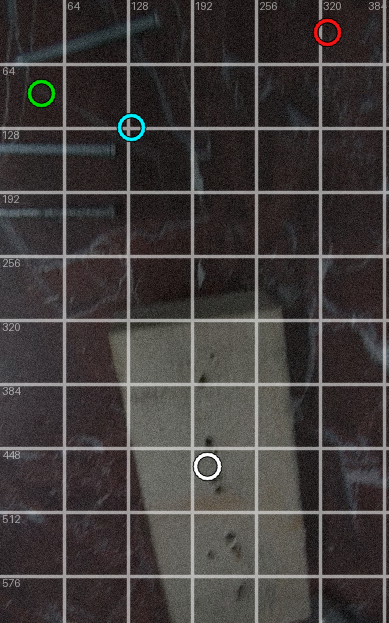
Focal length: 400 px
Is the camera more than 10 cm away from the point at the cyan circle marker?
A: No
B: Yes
B
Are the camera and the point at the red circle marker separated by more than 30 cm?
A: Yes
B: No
B
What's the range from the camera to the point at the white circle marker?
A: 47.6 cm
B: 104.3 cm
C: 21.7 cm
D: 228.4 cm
C
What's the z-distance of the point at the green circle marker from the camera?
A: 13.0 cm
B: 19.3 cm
B
